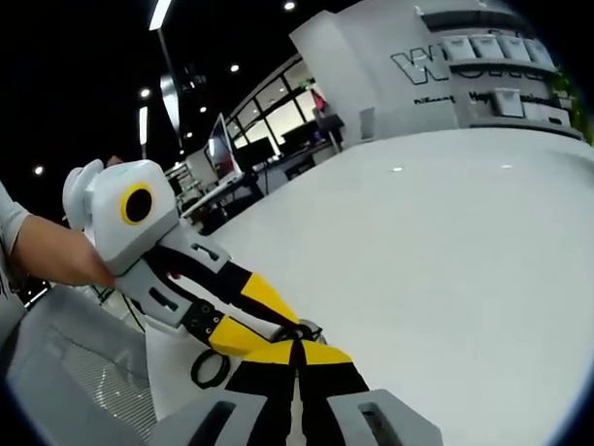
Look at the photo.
What depth would a depth sensor at the camera report for the small metal wheel at [311, 331]? A rough figure will do. approx. 13 cm
Figure out the depth difference between point [381, 123] and the closer point [393, 208]
A rough figure will do. approx. 150 cm
How far away does point [141, 360] sit from the point where this was shot? A rough figure will do. approx. 18 cm
Estimate depth: point [234, 154]. A rough figure will do. approx. 66 cm
